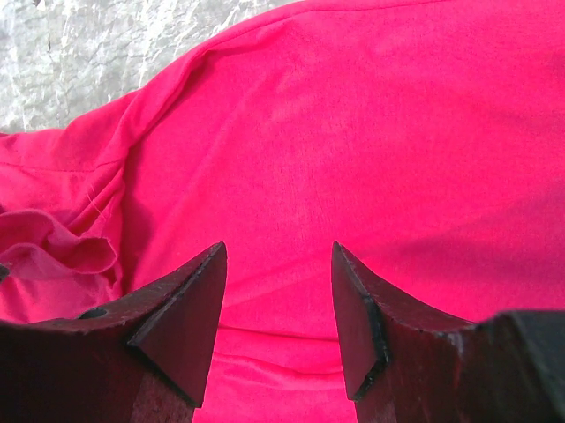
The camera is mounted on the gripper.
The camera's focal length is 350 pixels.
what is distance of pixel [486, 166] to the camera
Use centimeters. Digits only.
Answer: 19
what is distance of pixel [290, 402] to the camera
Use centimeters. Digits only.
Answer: 23
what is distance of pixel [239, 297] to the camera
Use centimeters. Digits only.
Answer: 23
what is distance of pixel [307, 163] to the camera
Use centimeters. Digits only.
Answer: 22
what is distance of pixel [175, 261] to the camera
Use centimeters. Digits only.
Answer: 25
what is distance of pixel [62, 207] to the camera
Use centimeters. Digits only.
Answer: 25
